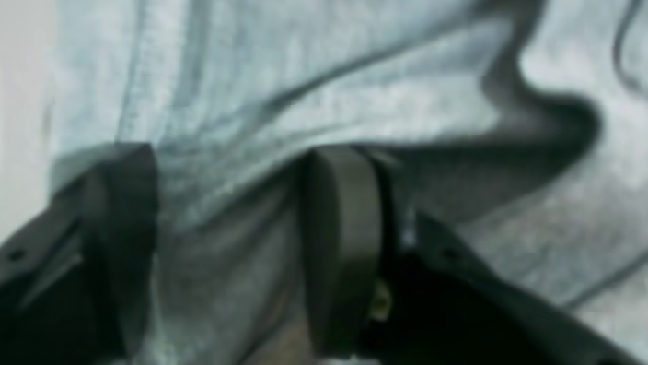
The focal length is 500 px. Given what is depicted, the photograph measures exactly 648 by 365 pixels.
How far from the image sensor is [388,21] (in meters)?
0.11

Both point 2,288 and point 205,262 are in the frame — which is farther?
point 205,262

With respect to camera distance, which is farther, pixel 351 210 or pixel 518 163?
pixel 518 163

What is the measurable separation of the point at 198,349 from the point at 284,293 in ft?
0.07

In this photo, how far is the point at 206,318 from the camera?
0.11 meters

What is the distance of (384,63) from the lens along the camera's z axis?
109 mm

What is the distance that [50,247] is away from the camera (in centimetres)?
7.6

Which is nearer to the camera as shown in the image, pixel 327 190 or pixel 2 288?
pixel 2 288

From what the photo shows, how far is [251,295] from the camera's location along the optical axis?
0.361 feet

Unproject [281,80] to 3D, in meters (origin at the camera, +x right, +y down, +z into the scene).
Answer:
(-0.009, -0.021, 0.105)

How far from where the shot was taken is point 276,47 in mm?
104

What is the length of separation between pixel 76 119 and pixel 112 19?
22mm

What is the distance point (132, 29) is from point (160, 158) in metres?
0.03

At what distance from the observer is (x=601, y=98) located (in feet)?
0.39

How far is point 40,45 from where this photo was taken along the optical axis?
107 mm

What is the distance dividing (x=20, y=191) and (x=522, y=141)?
4.52 inches

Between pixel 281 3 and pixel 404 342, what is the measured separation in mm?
70

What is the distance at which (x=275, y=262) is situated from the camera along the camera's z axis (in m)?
0.11

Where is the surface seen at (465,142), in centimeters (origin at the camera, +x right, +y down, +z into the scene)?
(2.9, -0.8, 11.4)

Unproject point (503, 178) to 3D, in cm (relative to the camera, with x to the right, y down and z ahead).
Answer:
(3.9, -0.1, 11.9)

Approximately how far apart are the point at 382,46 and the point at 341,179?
3.6 cm
